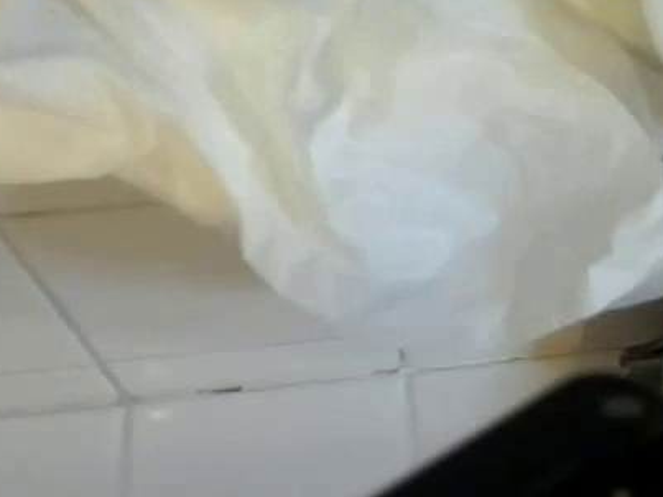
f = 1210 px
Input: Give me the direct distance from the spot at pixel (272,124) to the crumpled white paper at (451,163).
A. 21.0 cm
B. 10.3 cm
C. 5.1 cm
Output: C. 5.1 cm
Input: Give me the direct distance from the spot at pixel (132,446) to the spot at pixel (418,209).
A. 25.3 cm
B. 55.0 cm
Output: A. 25.3 cm
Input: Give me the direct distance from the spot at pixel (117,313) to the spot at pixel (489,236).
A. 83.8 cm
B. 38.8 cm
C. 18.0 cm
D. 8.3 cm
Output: C. 18.0 cm
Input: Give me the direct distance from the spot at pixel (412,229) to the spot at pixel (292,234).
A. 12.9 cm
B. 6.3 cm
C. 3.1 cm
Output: C. 3.1 cm
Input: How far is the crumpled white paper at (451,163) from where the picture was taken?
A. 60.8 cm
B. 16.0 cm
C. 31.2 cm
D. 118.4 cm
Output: C. 31.2 cm
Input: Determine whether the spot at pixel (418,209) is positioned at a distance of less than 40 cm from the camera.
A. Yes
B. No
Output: A. Yes
